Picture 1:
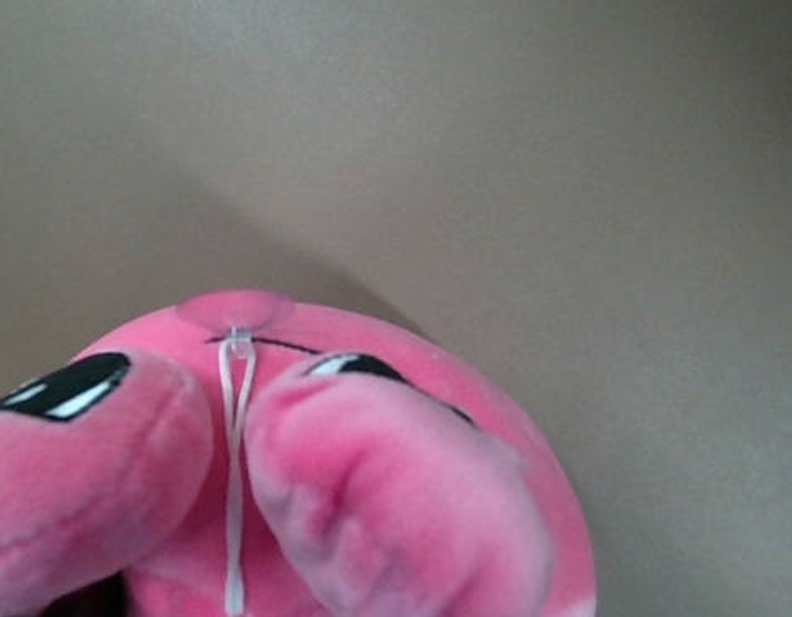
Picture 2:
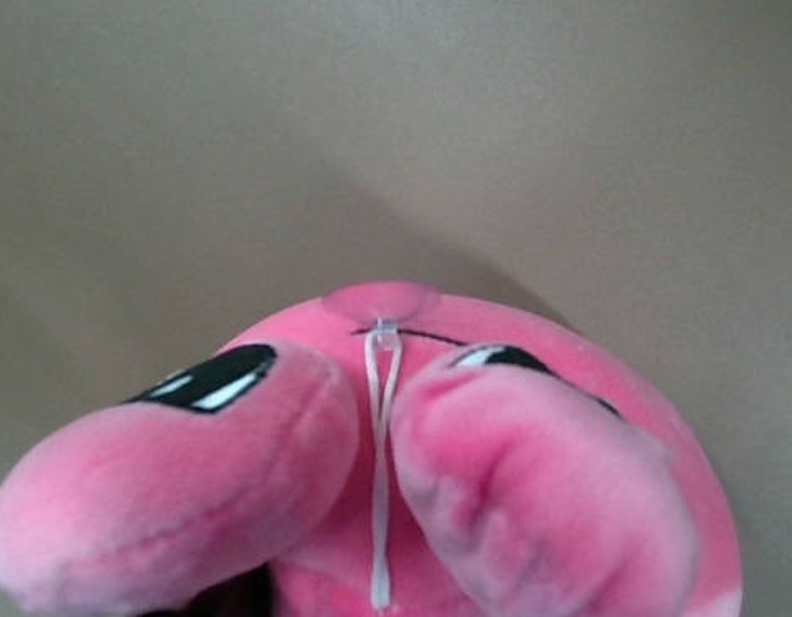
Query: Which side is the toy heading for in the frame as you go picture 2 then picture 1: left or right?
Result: Left.
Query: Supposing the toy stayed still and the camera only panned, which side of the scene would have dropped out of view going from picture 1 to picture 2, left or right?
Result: Right.
